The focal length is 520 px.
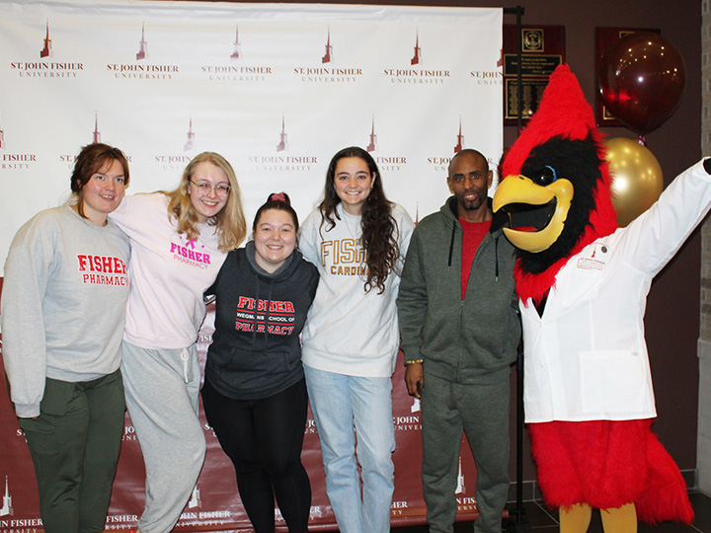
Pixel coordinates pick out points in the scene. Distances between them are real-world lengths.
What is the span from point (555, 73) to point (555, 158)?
0.36m

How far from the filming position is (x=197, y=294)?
6.61 ft

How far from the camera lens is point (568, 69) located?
188cm

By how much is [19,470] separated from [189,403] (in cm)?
112

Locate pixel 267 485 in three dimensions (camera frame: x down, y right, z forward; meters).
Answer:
(0.86, -0.35, 2.04)

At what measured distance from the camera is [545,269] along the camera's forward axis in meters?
1.83

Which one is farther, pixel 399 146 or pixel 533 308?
pixel 399 146

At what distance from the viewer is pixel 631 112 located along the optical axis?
7.09ft

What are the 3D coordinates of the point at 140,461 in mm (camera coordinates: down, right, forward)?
(944, -1040, 2525)

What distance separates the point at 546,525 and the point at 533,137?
6.10 ft

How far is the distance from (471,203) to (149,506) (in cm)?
172

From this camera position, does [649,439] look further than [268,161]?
No

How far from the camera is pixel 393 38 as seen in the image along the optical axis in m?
2.49

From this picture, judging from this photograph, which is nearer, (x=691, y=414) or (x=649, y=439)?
(x=649, y=439)

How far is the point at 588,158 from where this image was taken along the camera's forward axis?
5.81 feet

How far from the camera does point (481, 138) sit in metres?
2.53

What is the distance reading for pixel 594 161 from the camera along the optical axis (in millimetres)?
1783

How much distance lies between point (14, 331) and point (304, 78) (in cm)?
161

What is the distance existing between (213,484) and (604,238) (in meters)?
2.09

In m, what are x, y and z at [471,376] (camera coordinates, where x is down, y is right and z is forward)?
(0.42, 0.44, 1.99)

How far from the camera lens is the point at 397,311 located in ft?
7.05
